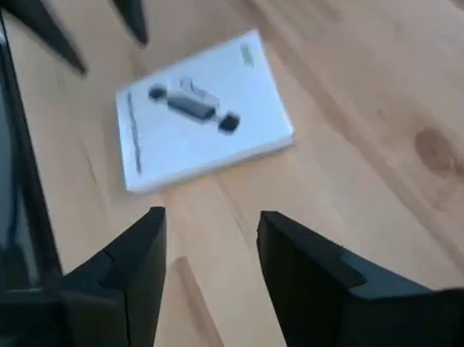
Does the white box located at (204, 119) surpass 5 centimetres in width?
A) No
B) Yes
B

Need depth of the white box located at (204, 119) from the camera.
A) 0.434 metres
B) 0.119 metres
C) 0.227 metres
C

